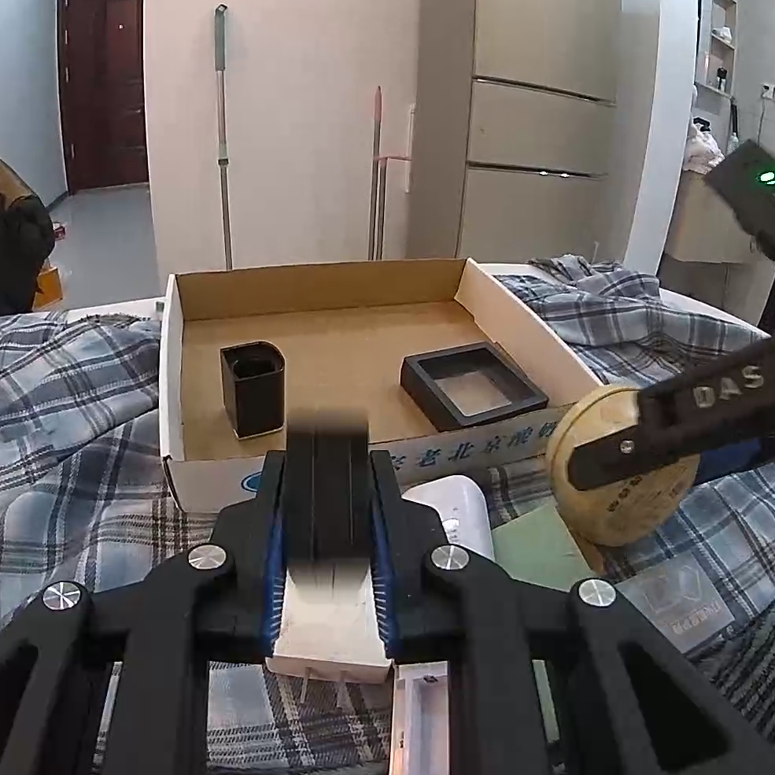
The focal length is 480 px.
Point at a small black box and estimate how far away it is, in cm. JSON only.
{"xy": [250, 367], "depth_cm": 25.8}
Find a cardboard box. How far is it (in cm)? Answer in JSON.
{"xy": [342, 324], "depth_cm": 36.3}
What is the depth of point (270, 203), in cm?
166.2
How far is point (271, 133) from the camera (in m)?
1.544
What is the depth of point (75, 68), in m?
3.296
